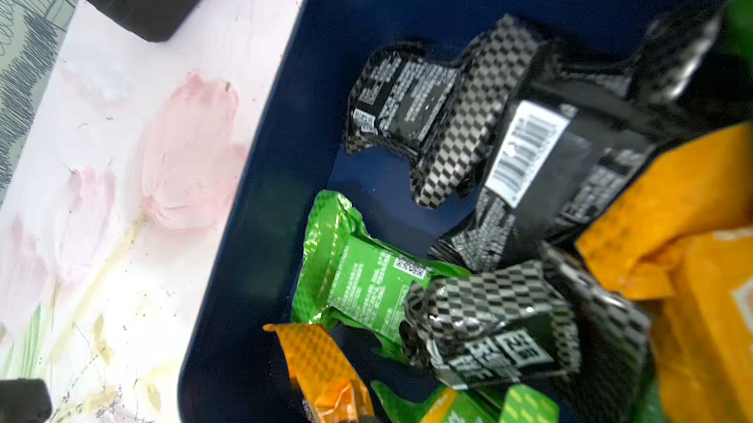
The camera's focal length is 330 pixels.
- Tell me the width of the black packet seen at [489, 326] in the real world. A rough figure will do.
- 4 centimetres
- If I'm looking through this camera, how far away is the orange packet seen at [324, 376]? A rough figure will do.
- 12 centimetres
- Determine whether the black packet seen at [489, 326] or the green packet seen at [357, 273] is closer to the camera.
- the black packet
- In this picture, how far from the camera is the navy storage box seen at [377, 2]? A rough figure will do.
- 13 centimetres
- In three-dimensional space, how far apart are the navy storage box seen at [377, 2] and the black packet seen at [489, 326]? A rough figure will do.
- 12 centimetres
